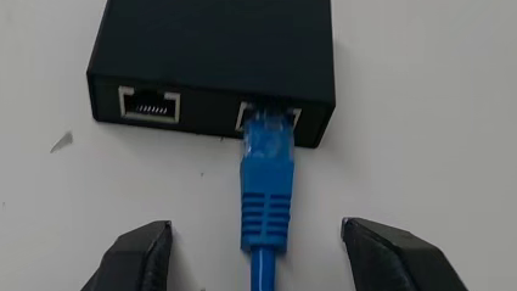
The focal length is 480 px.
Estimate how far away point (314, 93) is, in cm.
11.0
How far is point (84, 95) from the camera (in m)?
0.127
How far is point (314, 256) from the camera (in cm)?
11.1
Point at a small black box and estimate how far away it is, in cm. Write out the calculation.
Position in the image: (208, 40)
Edge pixels: (99, 32), (332, 61)
Size in pixels = √((332 - 99)² + (61 - 32)²) = 235 px
Actual size ≈ 5.6 cm
Depth = focal length × actual size / size in pixels = 480 × 5.6 / 235 = 11.4 cm
